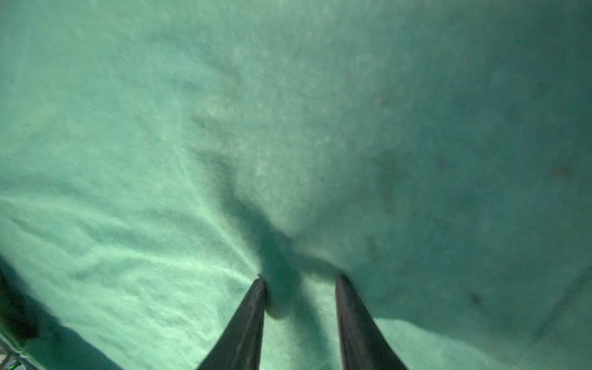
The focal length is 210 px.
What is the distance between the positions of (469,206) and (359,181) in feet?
0.119

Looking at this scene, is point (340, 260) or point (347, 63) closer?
point (347, 63)

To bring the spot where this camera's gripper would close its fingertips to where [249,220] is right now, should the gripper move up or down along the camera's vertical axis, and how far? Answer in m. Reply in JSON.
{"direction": "up", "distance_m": 0.029}

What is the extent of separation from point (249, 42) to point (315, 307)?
0.114 meters

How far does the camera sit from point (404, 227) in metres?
0.079

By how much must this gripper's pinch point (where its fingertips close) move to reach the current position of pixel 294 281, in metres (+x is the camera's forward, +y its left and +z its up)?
(0.010, 0.000, 0.000)

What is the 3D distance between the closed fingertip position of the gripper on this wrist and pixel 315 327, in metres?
0.031

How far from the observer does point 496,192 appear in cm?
6.6

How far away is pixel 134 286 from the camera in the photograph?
0.151 metres

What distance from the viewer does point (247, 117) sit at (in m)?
0.084

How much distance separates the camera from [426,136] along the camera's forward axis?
6.8 cm

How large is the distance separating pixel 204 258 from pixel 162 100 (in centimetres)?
8.0

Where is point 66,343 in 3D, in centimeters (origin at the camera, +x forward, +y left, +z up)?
(23.0, 25.5, -17.6)

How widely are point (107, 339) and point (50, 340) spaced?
10.5 cm

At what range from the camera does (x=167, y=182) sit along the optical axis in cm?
10.7

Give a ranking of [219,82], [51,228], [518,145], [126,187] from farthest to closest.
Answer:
[51,228] > [126,187] > [219,82] > [518,145]

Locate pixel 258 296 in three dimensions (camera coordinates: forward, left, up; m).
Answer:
(0.081, 0.015, -0.045)

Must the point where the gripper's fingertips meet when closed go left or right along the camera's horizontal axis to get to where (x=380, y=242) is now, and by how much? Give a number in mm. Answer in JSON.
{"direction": "right", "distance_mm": 35}

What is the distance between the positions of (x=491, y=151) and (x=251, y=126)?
8.2cm

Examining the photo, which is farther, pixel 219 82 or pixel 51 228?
pixel 51 228

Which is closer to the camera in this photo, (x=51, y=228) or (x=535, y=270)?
(x=535, y=270)

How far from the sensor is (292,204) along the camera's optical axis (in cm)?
9.2

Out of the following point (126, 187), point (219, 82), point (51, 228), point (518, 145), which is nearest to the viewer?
point (518, 145)

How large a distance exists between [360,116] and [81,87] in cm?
14.2

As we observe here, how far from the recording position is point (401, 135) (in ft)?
0.232

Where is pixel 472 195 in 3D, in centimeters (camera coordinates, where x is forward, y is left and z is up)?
(6.9, -5.8, -0.7)

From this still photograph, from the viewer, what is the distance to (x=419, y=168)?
0.072m
